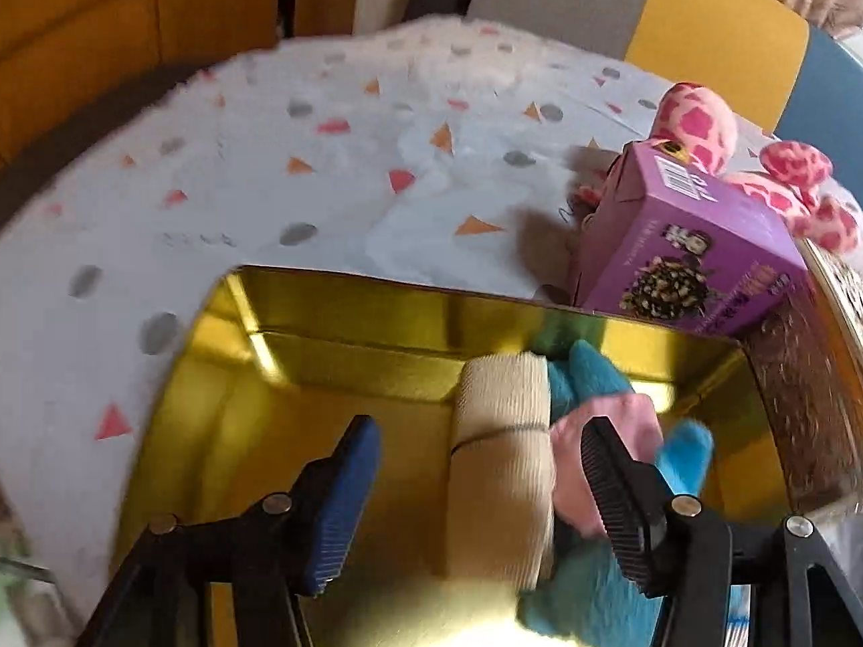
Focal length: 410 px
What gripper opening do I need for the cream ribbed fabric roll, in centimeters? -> Looks like 4.2 centimetres.
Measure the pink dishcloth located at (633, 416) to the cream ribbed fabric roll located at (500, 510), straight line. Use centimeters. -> That's roughly 6.6 centimetres.
